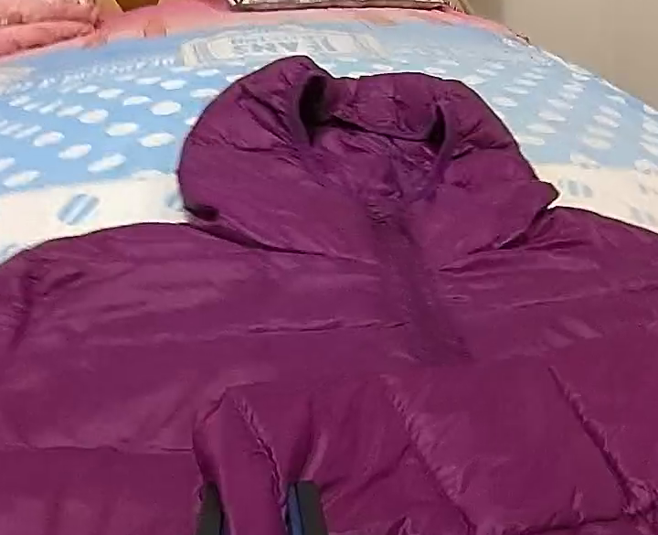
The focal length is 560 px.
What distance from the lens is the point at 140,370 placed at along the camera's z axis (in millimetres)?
196

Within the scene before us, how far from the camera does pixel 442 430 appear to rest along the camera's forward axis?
173 mm

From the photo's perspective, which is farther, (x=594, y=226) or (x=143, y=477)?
(x=594, y=226)

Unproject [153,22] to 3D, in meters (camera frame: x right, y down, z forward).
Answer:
(-0.372, -0.564, 1.140)

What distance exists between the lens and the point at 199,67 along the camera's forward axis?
68.7cm

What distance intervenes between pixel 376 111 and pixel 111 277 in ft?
0.894

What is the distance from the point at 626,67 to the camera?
1666 mm

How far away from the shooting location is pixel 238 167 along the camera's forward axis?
32.7cm

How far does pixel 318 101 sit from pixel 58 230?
0.651 feet

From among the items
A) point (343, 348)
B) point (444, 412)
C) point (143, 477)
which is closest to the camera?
point (143, 477)

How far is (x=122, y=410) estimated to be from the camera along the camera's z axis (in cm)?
17.9

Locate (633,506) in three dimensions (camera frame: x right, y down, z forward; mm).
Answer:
(98, 69, 145)

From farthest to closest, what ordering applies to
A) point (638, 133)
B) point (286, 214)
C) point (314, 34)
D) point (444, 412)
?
point (314, 34) → point (638, 133) → point (286, 214) → point (444, 412)

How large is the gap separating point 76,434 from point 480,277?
0.612ft

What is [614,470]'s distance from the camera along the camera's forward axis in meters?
0.159

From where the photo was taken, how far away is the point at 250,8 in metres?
1.230

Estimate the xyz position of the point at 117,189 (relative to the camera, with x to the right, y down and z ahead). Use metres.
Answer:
(-0.146, -0.058, 0.373)

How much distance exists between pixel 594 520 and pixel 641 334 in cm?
10.4

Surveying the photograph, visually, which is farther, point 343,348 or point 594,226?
point 594,226

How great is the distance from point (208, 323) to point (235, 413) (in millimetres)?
66

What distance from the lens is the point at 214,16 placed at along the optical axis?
3.866 ft

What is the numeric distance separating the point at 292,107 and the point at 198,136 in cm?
6.7

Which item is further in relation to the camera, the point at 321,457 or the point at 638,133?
the point at 638,133
